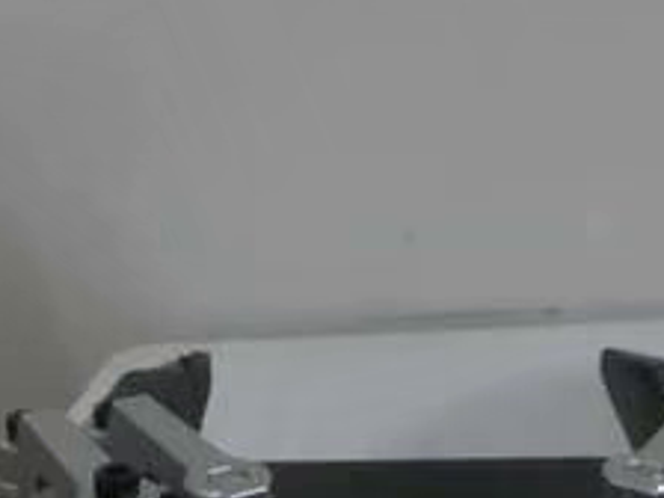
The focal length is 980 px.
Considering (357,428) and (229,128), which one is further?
(229,128)

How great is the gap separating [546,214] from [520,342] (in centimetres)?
9.5

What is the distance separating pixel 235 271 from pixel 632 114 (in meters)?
0.32

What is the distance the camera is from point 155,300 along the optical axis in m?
0.78

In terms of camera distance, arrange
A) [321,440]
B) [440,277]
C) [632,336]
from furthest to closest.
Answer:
[440,277] → [632,336] → [321,440]

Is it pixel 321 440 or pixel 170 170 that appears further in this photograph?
pixel 170 170

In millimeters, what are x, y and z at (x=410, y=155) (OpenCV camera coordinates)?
(58, -69, 716)

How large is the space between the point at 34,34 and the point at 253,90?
17.4 centimetres

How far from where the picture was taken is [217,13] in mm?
703

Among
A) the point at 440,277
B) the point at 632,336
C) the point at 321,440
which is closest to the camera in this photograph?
the point at 321,440

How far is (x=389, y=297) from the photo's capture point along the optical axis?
754mm

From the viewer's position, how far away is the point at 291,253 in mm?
754

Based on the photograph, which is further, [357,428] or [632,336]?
[632,336]

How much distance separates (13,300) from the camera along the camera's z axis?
80.3 centimetres

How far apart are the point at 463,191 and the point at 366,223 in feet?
0.26

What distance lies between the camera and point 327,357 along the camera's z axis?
71.7 centimetres

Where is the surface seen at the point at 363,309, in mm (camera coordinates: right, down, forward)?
(24, 45, 760)

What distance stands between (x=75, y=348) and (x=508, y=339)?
34.9cm

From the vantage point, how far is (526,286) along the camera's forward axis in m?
0.74

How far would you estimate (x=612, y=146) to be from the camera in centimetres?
69.3

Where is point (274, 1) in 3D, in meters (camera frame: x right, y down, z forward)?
(-0.042, -0.179, 0.694)

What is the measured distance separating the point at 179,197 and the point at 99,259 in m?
0.09

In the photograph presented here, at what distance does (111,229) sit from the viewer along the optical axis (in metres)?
0.77
